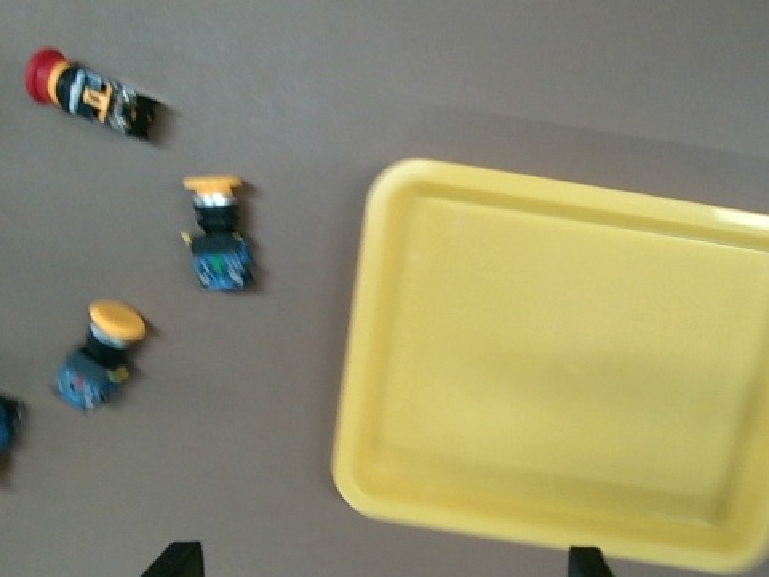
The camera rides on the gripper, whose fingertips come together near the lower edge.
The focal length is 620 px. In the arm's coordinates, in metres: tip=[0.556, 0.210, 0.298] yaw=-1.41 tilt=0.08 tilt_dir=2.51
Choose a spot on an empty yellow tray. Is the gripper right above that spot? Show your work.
Empty yellow tray: at (597, 205)
Where the gripper would land: (440, 344)
Error right in the picture ≈ 0.111 m
Error up in the picture ≈ 0.101 m
Picture right, in the arm's axes = (cos(yaw), sin(yaw)) = (cos(-1.41), sin(-1.41)) = (0.160, -0.987)
Picture up, in the arm's axes = (-sin(yaw), cos(yaw)) = (0.987, 0.160)
Move = error right · picture right + error up · picture up = 0.111 · (0.160, -0.987) + 0.101 · (0.987, 0.160) = (0.117, -0.093) m
Goal = tip + move = (0.556, 0.210) + (0.117, -0.093) = (0.673, 0.117) m
Distance to move = √(0.117² + (-0.093)²) = 0.149 m
Lined up (within 0.02 m)? 0.149 ≥ 0.02, so no
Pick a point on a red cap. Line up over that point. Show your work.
Red cap: at (91, 93)
Where the gripper would land: (440, 344)
Error right in the picture ≈ -0.227 m
Error up in the picture ≈ 0.179 m
Picture right, in the arm's axes = (cos(yaw), sin(yaw)) = (cos(-1.41), sin(-1.41)) = (0.160, -0.987)
Picture up, in the arm's axes = (-sin(yaw), cos(yaw)) = (0.987, 0.160)
Move = error right · picture right + error up · picture up = -0.227 · (0.160, -0.987) + 0.179 · (0.987, 0.160) = (0.140, 0.253) m
Goal = tip + move = (0.556, 0.210) + (0.140, 0.253) = (0.696, 0.463) m
Distance to move = √(0.140² + 0.253²) = 0.289 m
Lined up before the move (within 0.02 m)? 0.289 ≥ 0.02, so no
